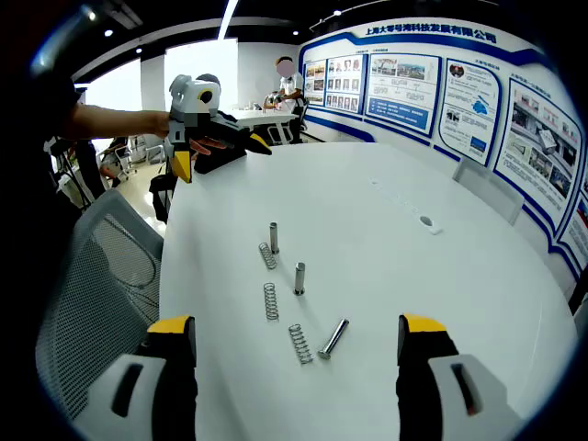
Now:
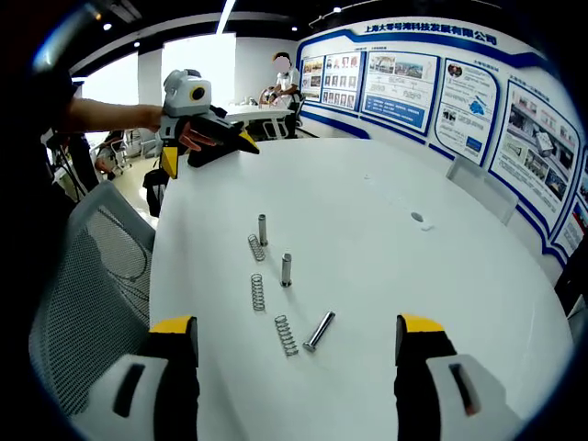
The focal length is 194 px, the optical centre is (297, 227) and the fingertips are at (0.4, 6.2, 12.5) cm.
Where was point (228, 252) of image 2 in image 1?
[239, 260]
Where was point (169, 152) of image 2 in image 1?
[181, 156]
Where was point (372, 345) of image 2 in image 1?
[385, 351]
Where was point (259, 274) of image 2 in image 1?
[272, 283]
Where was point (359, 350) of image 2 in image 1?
[372, 356]
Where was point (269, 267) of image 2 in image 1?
[281, 275]
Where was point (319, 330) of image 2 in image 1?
[333, 338]
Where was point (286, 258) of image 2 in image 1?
[299, 267]
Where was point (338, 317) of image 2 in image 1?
[352, 325]
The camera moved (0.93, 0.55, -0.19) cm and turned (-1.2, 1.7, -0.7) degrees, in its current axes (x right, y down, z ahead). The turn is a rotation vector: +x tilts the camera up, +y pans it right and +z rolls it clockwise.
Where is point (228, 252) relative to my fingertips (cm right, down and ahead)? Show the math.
In image 1: (239, 260)
Lens distortion: small
Corrected for the turn = (239, 260) rotated by (1.2, -1.7, 0.7) degrees = (232, 255)
Disparity in x = 232 - 228 = 4 px, too small to triangulate
Depth ~ 30.9 cm
Right of the camera ~ -11.6 cm
Down from the camera ~ 4.1 cm
Offset = (right, down, depth) - fingertips = (-11.6, 4.1, 30.9) - (0.4, 6.2, 12.5) = (-12.0, -2.1, 18.4) cm
Is that point where the fingertips would close? no
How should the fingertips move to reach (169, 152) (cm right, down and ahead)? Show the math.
In image 1: (181, 156)
Lens distortion: too large to triangulate
Depth ~ 20.2 cm
Right of the camera ~ -16.9 cm
Down from the camera ~ -9.9 cm
Offset = (right, down, depth) - fingertips = (-16.9, -9.9, 20.2) - (0.4, 6.2, 12.5) = (-17.3, -16.1, 7.7) cm
Is that point where the fingertips would close? no
